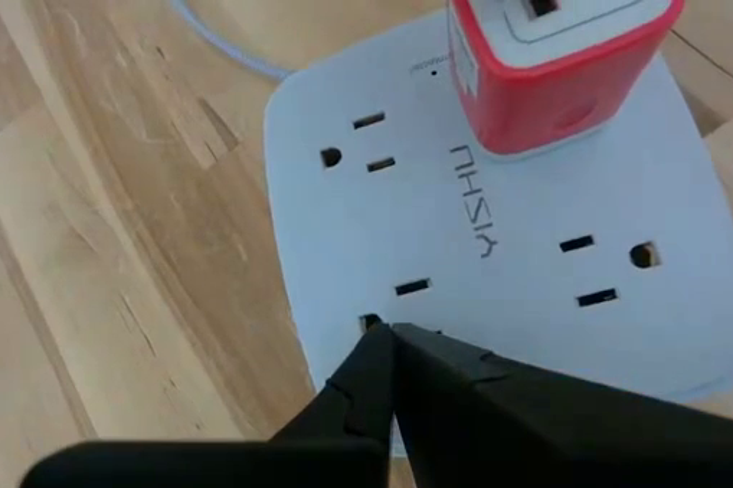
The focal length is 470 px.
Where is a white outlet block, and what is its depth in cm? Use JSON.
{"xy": [460, 220], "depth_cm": 12.2}
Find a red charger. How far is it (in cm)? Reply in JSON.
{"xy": [552, 56], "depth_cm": 8.5}
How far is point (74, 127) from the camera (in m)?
0.207
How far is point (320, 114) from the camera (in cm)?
13.3
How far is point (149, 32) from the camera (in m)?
0.205
